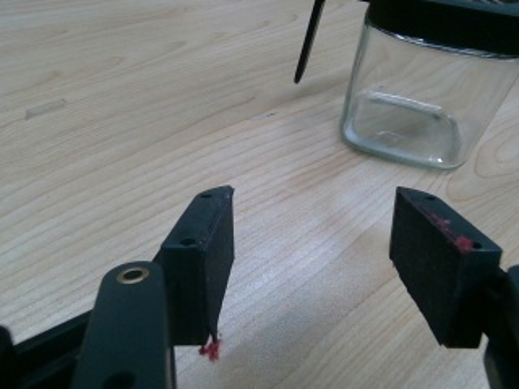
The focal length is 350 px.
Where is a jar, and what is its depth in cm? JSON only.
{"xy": [445, 51], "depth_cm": 14.5}
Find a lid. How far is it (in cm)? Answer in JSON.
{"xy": [497, 26], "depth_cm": 13.3}
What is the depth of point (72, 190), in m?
0.16
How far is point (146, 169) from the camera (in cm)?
17.6
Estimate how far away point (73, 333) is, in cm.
6.3
